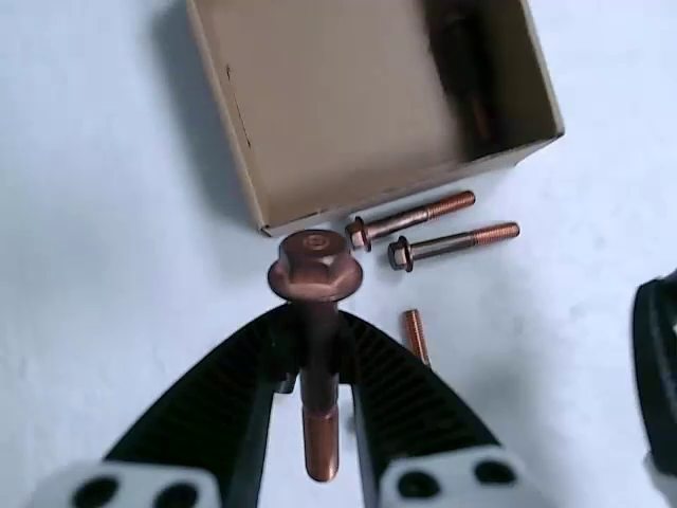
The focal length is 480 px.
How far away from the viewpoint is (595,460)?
0.878 ft

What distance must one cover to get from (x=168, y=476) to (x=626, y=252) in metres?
0.27

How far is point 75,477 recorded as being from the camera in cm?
7.4

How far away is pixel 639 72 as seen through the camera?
0.26 metres

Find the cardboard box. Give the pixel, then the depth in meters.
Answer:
[238, 148], 0.215 meters

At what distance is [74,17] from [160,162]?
8.9cm

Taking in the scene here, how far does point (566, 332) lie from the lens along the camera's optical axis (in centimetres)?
26.6

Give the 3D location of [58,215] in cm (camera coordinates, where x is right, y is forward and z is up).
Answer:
(-14.6, 26.0, 1.8)

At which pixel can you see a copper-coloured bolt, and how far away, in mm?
[315, 267], 106 mm

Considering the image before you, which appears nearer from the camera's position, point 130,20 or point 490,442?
point 490,442

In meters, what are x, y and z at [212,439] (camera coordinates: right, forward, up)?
(-0.021, 0.085, -0.034)

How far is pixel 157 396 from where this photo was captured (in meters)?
0.26

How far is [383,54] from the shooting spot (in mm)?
257

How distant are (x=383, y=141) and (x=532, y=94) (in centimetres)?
7.5

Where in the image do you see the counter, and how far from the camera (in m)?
(94, 275), 0.260 m

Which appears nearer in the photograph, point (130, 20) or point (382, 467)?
point (382, 467)

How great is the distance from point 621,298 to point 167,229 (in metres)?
0.25

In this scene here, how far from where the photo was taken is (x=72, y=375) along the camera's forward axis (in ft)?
0.85

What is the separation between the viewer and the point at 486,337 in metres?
0.27

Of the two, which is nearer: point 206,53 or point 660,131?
point 206,53
